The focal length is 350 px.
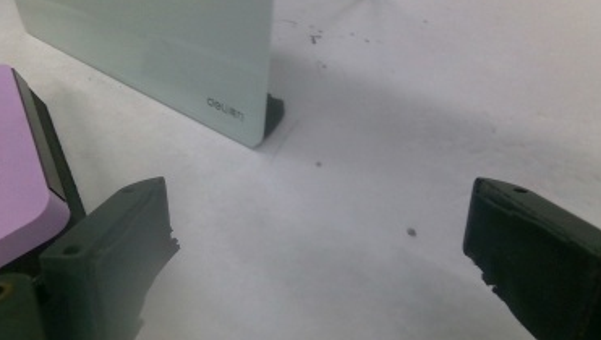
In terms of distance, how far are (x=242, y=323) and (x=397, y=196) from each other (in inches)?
2.94

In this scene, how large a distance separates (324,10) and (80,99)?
0.504 feet

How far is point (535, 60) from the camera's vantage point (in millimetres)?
178

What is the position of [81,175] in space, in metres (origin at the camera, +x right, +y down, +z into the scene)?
(-0.103, 0.003, 0.160)

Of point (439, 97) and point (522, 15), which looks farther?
point (522, 15)

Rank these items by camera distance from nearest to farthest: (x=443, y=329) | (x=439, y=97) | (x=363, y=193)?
(x=443, y=329) < (x=363, y=193) < (x=439, y=97)

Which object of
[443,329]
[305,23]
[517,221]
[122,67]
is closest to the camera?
[517,221]

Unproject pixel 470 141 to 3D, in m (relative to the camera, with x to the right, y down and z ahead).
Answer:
(0.072, -0.012, 0.153)

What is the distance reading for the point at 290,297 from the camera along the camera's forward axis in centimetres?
12.2

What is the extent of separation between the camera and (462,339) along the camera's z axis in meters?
0.11

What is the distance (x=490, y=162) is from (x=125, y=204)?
136 mm

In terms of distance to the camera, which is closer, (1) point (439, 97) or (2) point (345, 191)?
(2) point (345, 191)

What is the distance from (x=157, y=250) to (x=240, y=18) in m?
0.09

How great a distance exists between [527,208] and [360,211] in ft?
0.22

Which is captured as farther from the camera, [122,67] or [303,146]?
[122,67]

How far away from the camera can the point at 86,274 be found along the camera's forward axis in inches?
2.28

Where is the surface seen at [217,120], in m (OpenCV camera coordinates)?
(-0.039, -0.023, 0.163)

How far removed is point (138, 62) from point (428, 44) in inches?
6.04

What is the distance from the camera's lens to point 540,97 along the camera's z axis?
0.538 ft

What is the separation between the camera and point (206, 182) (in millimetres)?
152

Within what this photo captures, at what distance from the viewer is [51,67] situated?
0.21 metres

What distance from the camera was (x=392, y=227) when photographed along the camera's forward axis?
13.4 centimetres

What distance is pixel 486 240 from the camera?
0.09m
